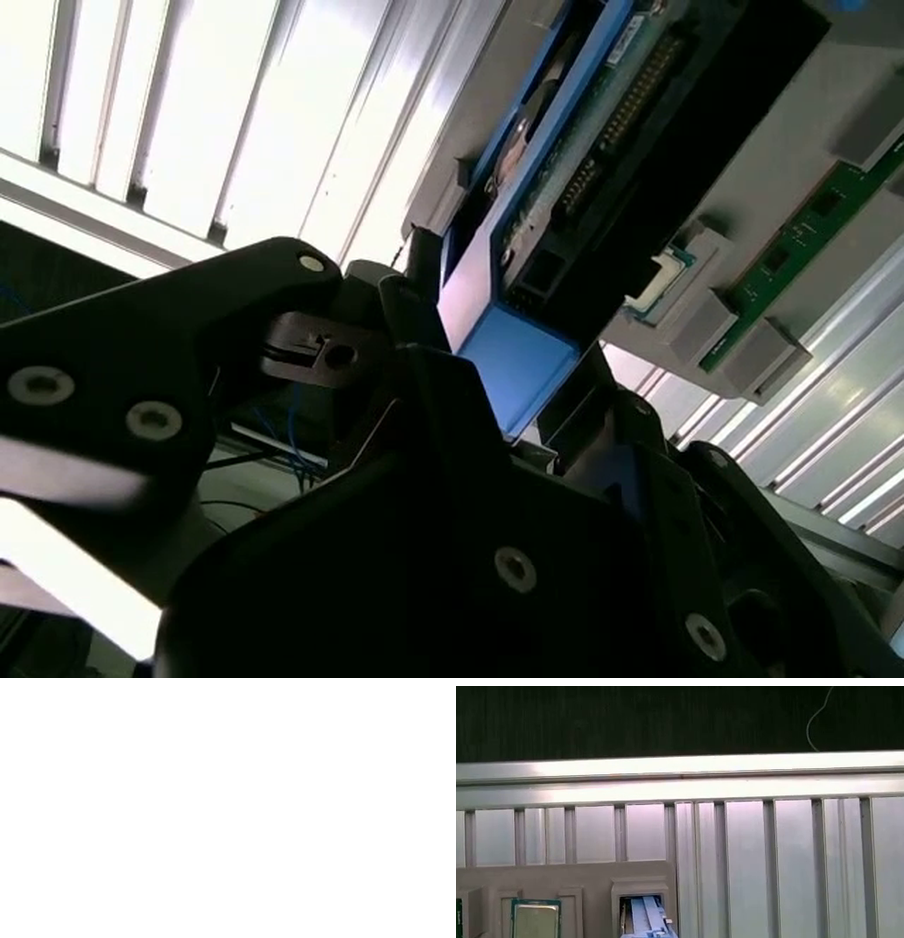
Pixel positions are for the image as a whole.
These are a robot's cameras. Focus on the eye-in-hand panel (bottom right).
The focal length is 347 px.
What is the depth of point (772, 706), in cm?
108.1
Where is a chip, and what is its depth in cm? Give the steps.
Location: (536, 923)
Endpoints: (511, 925), (560, 925)
Span in pixels = 560 − 511 = 49 px
Physical span ≈ 3.6 cm
Distance = focal length × physical span ÷ span in pixels = 347 × 3.6 ÷ 49 = 25.5 cm
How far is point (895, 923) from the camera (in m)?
0.275
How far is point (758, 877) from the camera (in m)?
0.275
